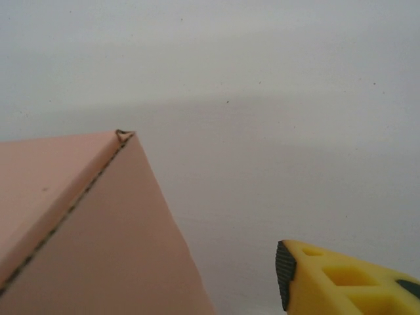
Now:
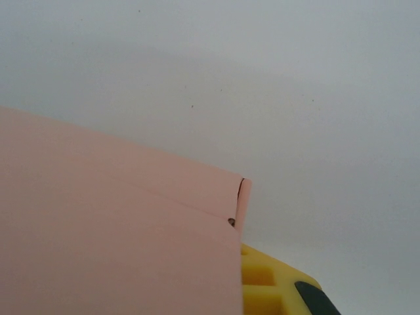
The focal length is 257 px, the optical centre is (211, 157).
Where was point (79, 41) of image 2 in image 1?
[127, 57]
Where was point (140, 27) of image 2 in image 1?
[180, 37]
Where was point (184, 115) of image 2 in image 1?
[217, 115]
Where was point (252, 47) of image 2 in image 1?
[293, 39]
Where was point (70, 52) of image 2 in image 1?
[120, 68]
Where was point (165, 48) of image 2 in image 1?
[202, 53]
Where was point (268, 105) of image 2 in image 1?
[311, 98]
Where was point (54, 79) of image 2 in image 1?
[105, 92]
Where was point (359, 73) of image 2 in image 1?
out of view
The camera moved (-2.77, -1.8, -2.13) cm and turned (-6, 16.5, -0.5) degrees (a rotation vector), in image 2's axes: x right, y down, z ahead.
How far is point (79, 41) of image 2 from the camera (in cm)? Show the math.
Match in image 1: (127, 57)
Lens distortion: small
With the camera's turn undone = (127, 57) rotated by (6, -16.5, 0.5) degrees = (27, 4)
Disparity in x = 27 - 79 = -52 px
Pixels from centre = 27 - 211 = -184 px
Depth = (focal length × move right - pixels from centre × move ahead) / disparity = (257 × (-2.77) - (-184) × (-2.13)) / (-52) = (-711.89 - 391.92) / (-52) = -1103.81 / (-52) = 21.2 cm
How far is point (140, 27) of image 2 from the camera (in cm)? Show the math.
Match in image 1: (180, 37)
Lens distortion: small
With the camera's turn undone = (180, 37) rotated by (6, -16.5, 0.5) degrees = (97, -10)
Disparity in x = 97 - 140 = -43 px
Pixels from centre = 97 - 211 = -114 px
Depth = (focal length × move right - pixels from centre × move ahead) / disparity = (257 × (-2.77) - (-114) × (-2.13)) / (-43) = (-711.89 - 242.82) / (-43) = -954.71 / (-43) = 22.2 cm
